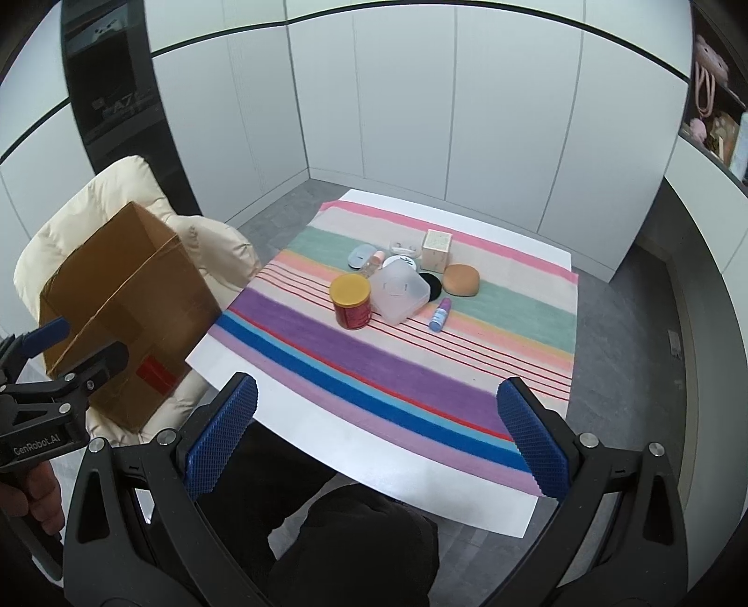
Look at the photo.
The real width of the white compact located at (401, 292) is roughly 3.2 in.
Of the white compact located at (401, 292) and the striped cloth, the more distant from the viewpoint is the white compact.
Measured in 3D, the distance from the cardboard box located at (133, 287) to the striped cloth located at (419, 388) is 15.8 in.
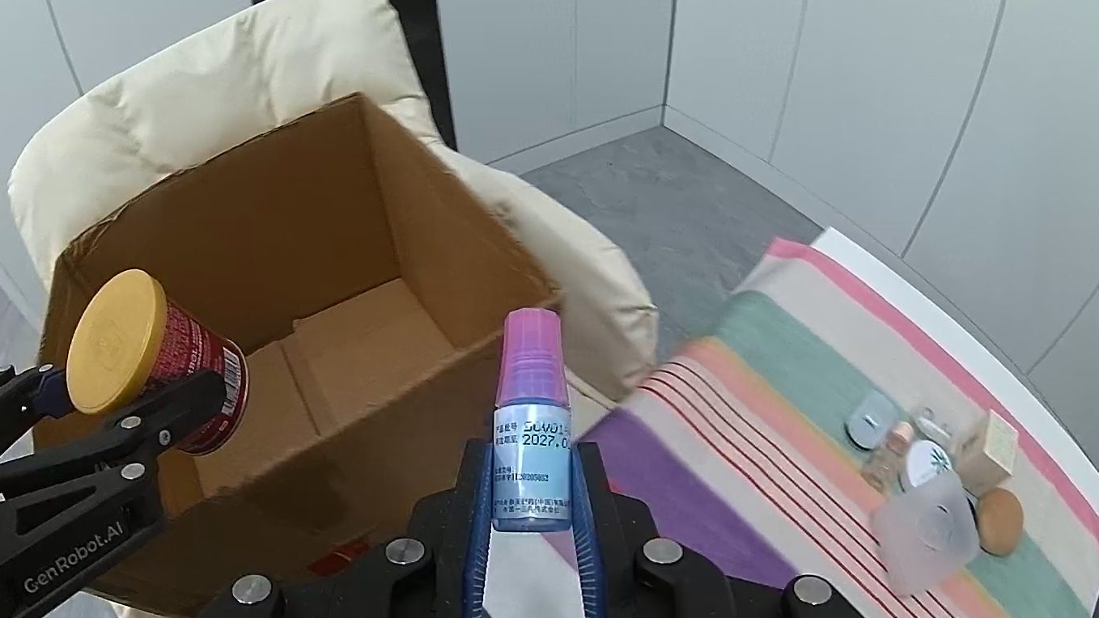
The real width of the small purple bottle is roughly 0.7 in.
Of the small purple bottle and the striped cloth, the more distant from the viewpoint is the striped cloth.
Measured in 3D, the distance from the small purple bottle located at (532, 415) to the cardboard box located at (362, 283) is 16.4 in.
